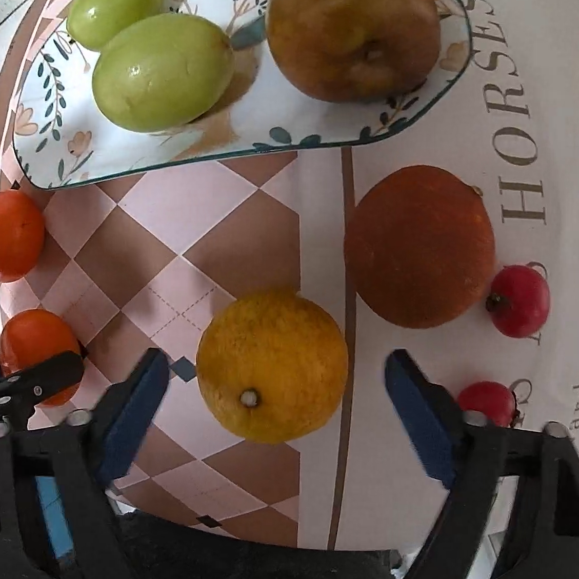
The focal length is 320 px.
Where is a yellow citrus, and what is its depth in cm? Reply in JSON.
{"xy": [271, 364], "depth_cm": 9.1}
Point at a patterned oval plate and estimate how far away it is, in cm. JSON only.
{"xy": [65, 144], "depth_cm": 15.8}
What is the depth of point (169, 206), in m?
0.154
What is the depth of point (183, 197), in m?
0.152
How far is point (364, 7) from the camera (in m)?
0.064
